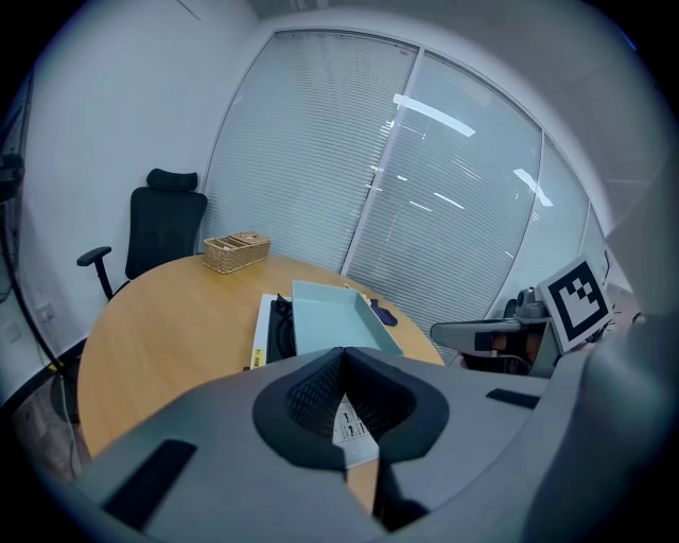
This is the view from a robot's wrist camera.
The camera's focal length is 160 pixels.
the pan @ (328, 316) vs the spot at pixel (424, 283), which is further away
spot at pixel (424, 283)
Compute the depth of the spot at pixel (393, 308) in camera coordinates. Report lengths in centimetres.
66.5
I want to know how far the spot at pixel (279, 337) is from the camera. Report lengths in centimetres.
24.3
Is the spot at pixel (341, 409) nearer the camera than the spot at pixel (204, 173) is?
yes
Find the distance between the spot at pixel (454, 224) and the camera. Report lengths in centimetres.
75.1
What's the range from the camera to the spot at pixel (406, 160) (centimetres)?
69.1
What's the length of the vector from the pan @ (328, 316) to the spot at pixel (204, 173) (centimetres)?
118.7
